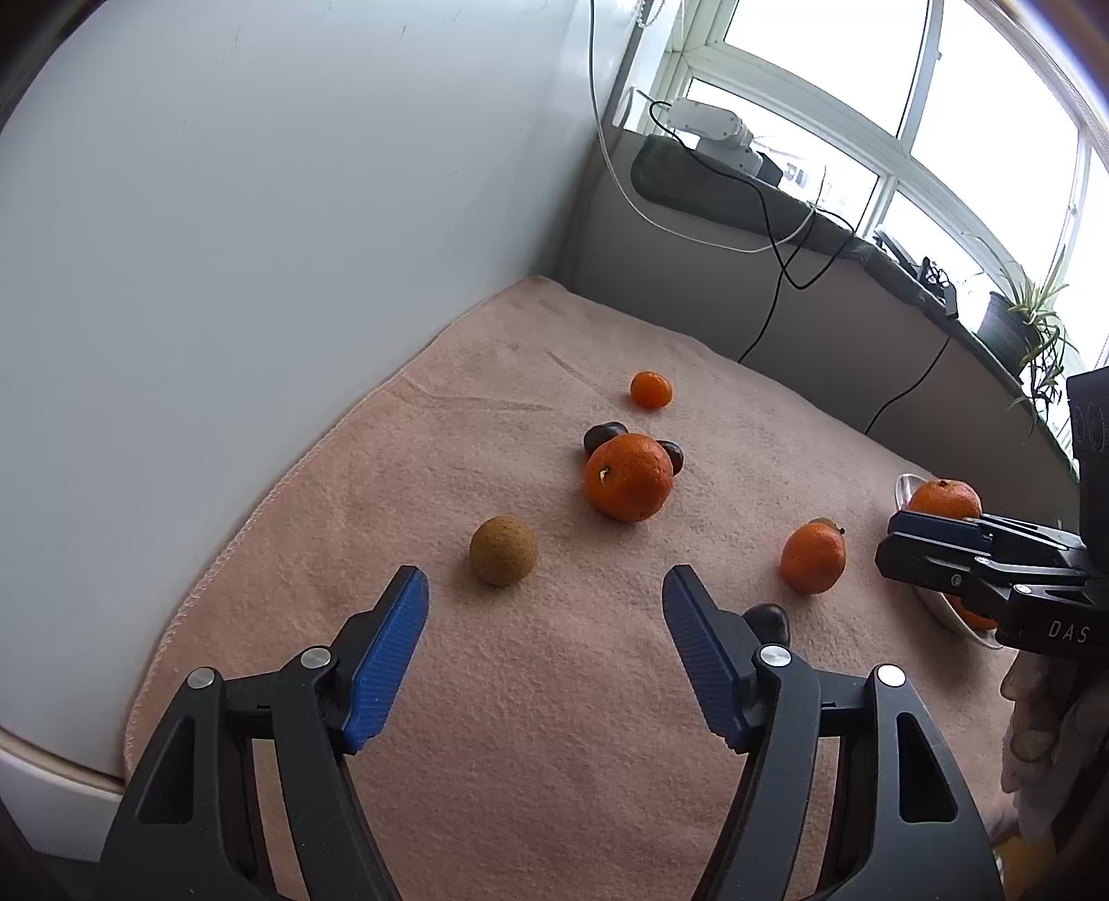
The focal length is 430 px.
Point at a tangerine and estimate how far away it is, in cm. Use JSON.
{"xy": [629, 475], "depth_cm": 18.3}
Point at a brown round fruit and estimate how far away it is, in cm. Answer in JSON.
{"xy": [502, 550], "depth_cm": 14.9}
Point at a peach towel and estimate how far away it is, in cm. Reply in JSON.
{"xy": [554, 727], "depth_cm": 11.9}
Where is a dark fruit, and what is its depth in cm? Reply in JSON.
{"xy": [768, 618], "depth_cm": 15.0}
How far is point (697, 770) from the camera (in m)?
0.12
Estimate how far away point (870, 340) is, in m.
0.43
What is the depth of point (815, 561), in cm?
17.7
